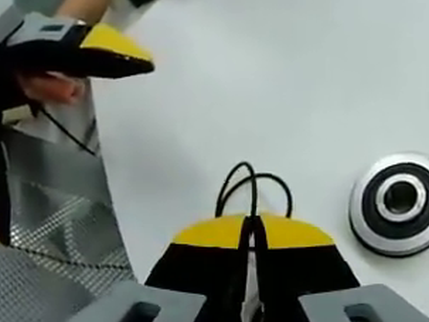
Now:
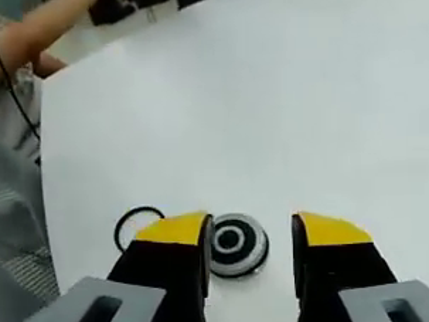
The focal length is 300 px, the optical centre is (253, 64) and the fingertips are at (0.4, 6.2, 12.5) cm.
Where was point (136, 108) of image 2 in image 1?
[200, 59]
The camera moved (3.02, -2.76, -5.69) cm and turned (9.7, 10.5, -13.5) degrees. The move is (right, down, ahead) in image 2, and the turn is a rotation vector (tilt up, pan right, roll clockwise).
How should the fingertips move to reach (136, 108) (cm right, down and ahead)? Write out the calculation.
In image 1: (200, 59)
Lens distortion: too large to triangulate
Depth by eye ≈ 33.3 cm
Right of the camera ≈ -13.7 cm
Down from the camera ≈ 5.2 cm
From the fingertips = (right, down, depth) − fingertips = (-13.7, 5.2, 33.3) − (0.4, 6.2, 12.5) = (-14.1, -1.0, 20.8) cm
Is that point where the fingertips would close? no
